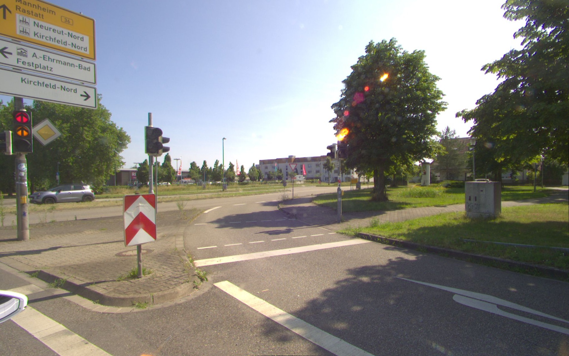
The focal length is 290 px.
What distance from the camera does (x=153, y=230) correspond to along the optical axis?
4751 mm

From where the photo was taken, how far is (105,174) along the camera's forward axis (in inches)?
1875

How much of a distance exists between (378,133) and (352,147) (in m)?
1.64

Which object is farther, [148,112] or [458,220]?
[458,220]

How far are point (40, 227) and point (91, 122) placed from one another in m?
36.8

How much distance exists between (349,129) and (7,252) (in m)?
17.2

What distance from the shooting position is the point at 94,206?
19015 mm

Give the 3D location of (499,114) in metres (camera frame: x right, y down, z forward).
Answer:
(6.92, -2.12, 9.37)

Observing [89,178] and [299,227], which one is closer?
[299,227]

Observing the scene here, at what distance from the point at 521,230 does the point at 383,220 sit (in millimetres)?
4417

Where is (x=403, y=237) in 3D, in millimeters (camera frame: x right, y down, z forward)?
(3123, 1368, 7650)

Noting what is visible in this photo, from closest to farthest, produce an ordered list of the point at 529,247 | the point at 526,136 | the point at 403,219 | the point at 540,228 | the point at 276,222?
the point at 529,247 < the point at 540,228 < the point at 526,136 < the point at 403,219 < the point at 276,222

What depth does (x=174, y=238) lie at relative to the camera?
8555 millimetres

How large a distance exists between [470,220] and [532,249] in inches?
169

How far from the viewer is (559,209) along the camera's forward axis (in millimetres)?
12703

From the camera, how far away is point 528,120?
27.5 feet

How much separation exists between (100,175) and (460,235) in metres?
53.7

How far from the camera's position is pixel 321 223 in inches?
461

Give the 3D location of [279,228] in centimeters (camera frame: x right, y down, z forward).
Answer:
(-19, 157, 1045)

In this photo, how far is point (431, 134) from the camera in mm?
17565

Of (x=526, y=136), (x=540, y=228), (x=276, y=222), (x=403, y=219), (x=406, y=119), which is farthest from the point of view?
(x=406, y=119)

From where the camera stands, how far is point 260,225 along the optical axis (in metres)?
11.3

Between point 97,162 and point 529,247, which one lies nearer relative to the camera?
point 529,247
